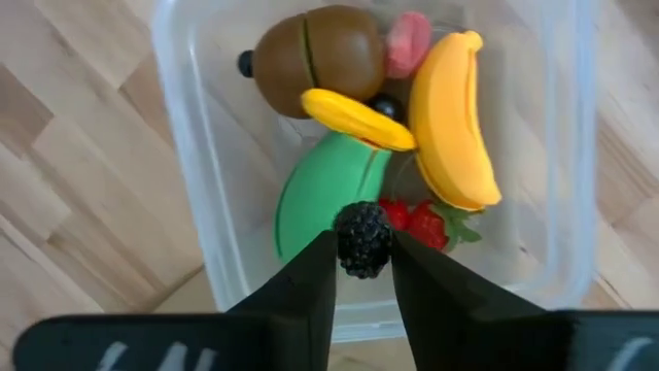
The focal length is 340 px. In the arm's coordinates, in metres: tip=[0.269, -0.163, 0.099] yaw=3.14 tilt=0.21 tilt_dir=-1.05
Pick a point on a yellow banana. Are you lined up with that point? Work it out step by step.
Yellow banana: at (454, 163)
Where the gripper would land: (368, 242)
Offset right in the picture ≈ 0.043 m
Offset up in the picture ≈ 0.018 m
Picture right, in the arm's axes = (cos(yaw), sin(yaw)) = (cos(3.14), sin(3.14)) = (-1.000, 0.002)
Picture up, in the arm's axes = (-sin(yaw), cos(yaw)) = (-0.002, -1.000)
Move = offset right × picture right + offset up × picture up = 0.043 × (-1.000, 0.002) + 0.018 × (-0.002, -1.000) = (-0.043, -0.018) m
Goal = tip + move = (0.269, -0.163) + (-0.043, -0.018) = (0.226, -0.181) m
Distance to move = √((-0.043)² + (-0.018)²) = 0.047 m
Lined up (within 0.02 m)? 0.047 ≥ 0.02, so no
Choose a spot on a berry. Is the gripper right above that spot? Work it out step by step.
Berry: at (362, 228)
Where the gripper would land: (368, 242)
Offset right in the picture ≈ -0.002 m
Offset up in the picture ≈ 0.006 m
Picture right, in the arm's axes = (cos(yaw), sin(yaw)) = (cos(3.14), sin(3.14)) = (-1.000, 0.002)
Picture up, in the arm's axes = (-sin(yaw), cos(yaw)) = (-0.002, -1.000)
Move = offset right × picture right + offset up × picture up = -0.002 × (-1.000, 0.002) + 0.006 × (-0.002, -1.000) = (0.002, -0.006) m
Goal = tip + move = (0.269, -0.163) + (0.002, -0.006) = (0.271, -0.169) m
Distance to move = √(0.002² + (-0.006)²) = 0.006 m
Lined up (within 0.02 m)? 0.006 < 0.02, so yes
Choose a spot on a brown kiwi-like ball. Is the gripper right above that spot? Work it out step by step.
Brown kiwi-like ball: at (282, 75)
Where the gripper would land: (368, 242)
Offset right in the picture ≈ -0.042 m
Offset up in the picture ≈ 0.060 m
Picture right, in the arm's axes = (cos(yaw), sin(yaw)) = (cos(3.14), sin(3.14)) = (-1.000, 0.002)
Picture up, in the arm's axes = (-sin(yaw), cos(yaw)) = (-0.002, -1.000)
Move = offset right × picture right + offset up × picture up = -0.042 × (-1.000, 0.002) + 0.060 × (-0.002, -1.000) = (0.042, -0.060) m
Goal = tip + move = (0.269, -0.163) + (0.042, -0.060) = (0.311, -0.223) m
Distance to move = √(0.042² + (-0.060)²) = 0.073 m
Lined up (within 0.02 m)? 0.073 ≥ 0.02, so no
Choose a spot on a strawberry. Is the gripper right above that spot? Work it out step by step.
Strawberry: at (438, 228)
Where the gripper would land: (368, 242)
Offset right in the picture ≈ 0.040 m
Offset up in the picture ≈ -0.022 m (measured in the arm's xy plane; from this camera angle, the point appears above the landing spot)
Picture right, in the arm's axes = (cos(yaw), sin(yaw)) = (cos(3.14), sin(3.14)) = (-1.000, 0.002)
Picture up, in the arm's axes = (-sin(yaw), cos(yaw)) = (-0.002, -1.000)
Move = offset right × picture right + offset up × picture up = 0.040 × (-1.000, 0.002) + (-0.022) × (-0.002, -1.000) = (-0.040, 0.022) m
Goal = tip + move = (0.269, -0.163) + (-0.040, 0.022) = (0.229, -0.141) m
Distance to move = √((-0.040)² + 0.022²) = 0.046 m
Lined up (within 0.02 m)? 0.046 ≥ 0.02, so no
